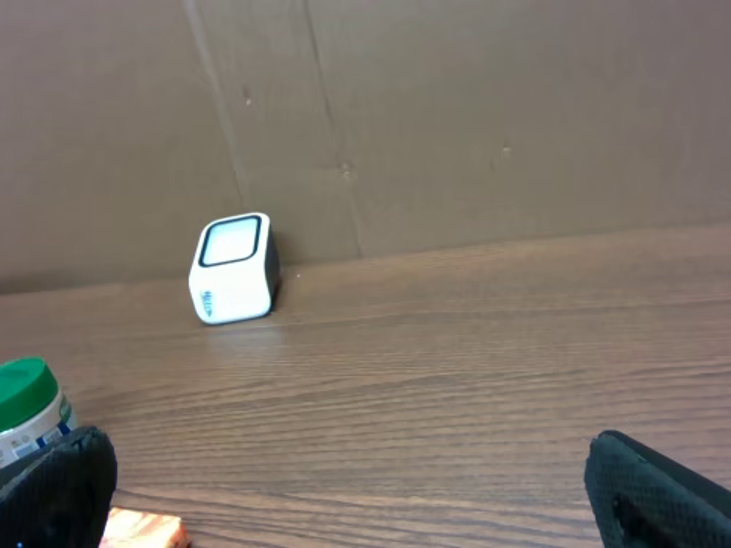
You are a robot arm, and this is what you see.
Of pixel x=523, y=320 and pixel x=396, y=168, which one is farther from the camera? pixel x=396, y=168
Give the depth of pixel x=373, y=108 relative to the camera. 57.4 centimeters
Quick one: depth of pixel x=708, y=84? 49.9 centimeters
Estimate how far from the lens pixel x=165, y=22 is. 57.7 centimeters
What's the distance from my viewpoint to pixel x=280, y=175? 63.6 centimeters
